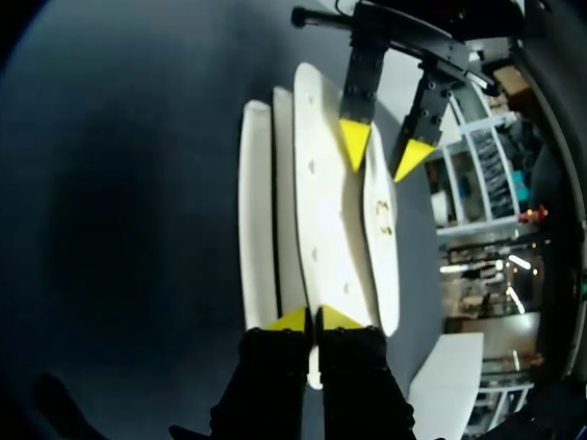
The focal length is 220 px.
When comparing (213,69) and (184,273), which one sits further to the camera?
(213,69)

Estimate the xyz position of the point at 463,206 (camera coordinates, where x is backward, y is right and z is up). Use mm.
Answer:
(-2071, 2023, 172)

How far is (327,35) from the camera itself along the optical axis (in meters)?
0.313

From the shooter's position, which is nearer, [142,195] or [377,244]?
[142,195]

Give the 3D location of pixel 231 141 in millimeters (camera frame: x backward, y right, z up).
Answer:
(-148, -45, 56)

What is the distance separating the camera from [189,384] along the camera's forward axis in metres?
0.094

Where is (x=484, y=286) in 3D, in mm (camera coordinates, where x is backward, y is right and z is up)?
(-2634, 3281, -1165)

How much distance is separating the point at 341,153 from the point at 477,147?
272.4 cm

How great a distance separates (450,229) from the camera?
1.828 meters

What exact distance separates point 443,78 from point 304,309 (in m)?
0.174

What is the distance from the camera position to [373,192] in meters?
0.160

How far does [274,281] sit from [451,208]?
2.655 m

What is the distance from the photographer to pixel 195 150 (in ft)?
0.421

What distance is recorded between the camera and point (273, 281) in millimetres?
141

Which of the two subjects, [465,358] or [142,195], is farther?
[465,358]

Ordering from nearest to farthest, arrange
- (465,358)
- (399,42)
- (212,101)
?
(399,42) → (212,101) → (465,358)

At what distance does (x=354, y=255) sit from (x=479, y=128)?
9.421 feet

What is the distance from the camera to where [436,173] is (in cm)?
249.0

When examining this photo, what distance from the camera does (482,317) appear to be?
252.5cm

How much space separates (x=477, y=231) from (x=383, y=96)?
216.0cm

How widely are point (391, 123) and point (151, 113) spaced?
0.463 meters

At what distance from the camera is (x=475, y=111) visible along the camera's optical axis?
6.281 feet

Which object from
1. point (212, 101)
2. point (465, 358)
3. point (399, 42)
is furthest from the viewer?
point (465, 358)
